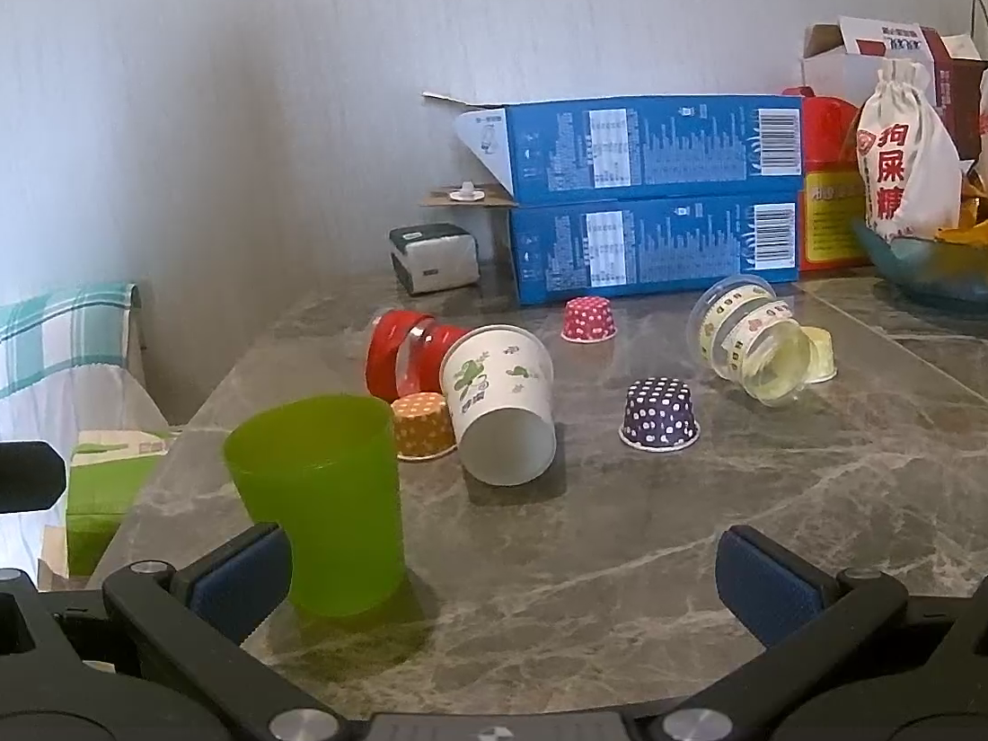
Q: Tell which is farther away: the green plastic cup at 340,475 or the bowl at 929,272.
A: the bowl
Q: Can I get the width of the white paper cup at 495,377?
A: about 0.055 m
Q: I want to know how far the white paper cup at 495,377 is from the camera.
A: about 0.362 m
